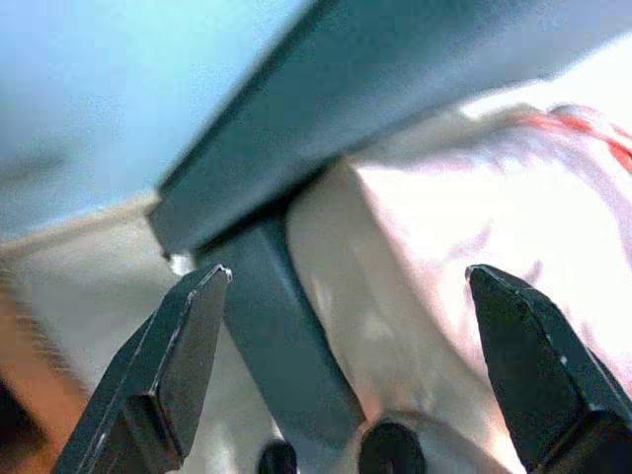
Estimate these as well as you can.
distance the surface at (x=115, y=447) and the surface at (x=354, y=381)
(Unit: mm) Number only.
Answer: 471
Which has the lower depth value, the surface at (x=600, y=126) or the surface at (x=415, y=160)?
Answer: surface at (x=415, y=160)
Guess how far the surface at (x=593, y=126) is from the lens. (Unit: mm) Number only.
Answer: 418
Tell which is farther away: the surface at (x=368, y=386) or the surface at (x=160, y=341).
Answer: surface at (x=368, y=386)
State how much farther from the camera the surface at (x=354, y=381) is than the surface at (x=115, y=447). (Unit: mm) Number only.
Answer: 440
